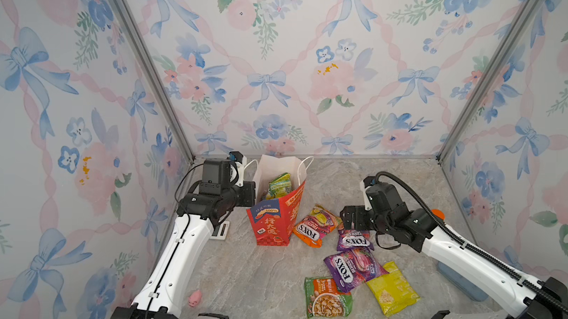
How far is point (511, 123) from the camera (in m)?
0.856
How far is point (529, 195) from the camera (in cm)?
78.9
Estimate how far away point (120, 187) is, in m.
0.780
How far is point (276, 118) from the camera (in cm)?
111.0
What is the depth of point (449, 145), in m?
1.185
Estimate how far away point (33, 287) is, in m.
0.527
